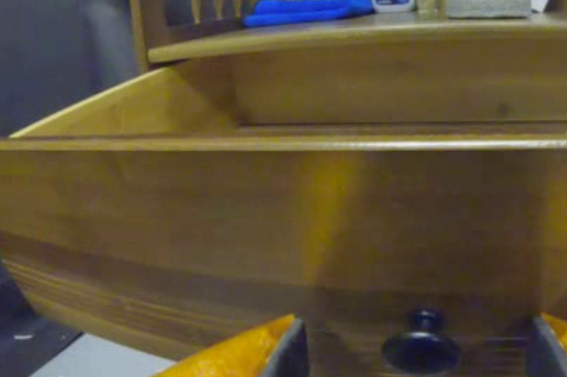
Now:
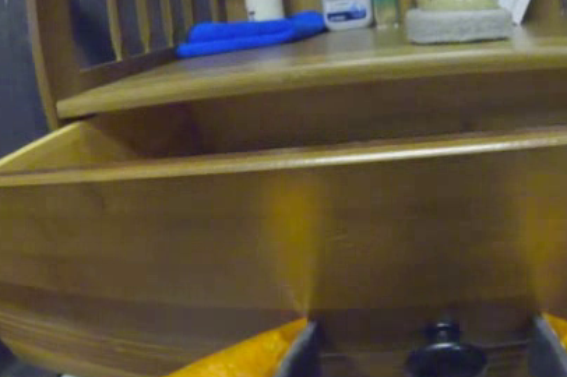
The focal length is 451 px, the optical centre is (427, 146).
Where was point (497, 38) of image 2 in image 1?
[519, 16]
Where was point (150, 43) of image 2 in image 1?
[222, 12]
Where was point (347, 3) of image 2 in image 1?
out of view
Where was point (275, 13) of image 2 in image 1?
out of view
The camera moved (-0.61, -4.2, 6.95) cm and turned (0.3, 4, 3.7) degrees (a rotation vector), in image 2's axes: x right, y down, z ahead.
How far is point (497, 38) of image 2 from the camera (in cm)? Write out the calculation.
In image 1: (519, 16)
Lens distortion: too large to triangulate
Depth by eye ≈ 28.4 cm
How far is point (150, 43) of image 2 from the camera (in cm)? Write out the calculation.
In image 1: (222, 12)
Lens distortion: too large to triangulate
Depth by eye ≈ 37.5 cm
